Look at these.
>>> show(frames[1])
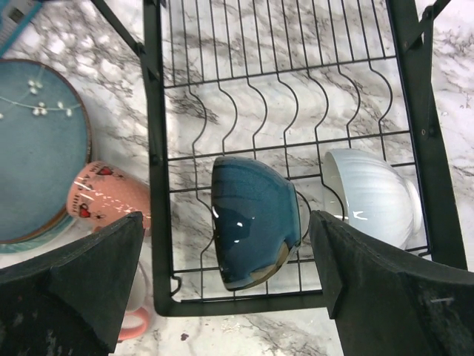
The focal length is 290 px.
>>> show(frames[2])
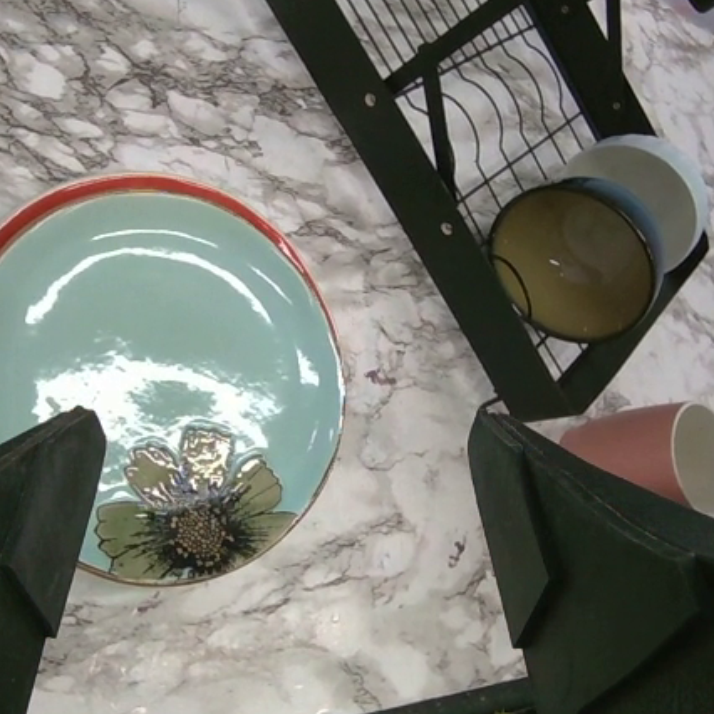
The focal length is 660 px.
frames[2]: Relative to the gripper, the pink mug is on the right.
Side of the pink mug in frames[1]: left.
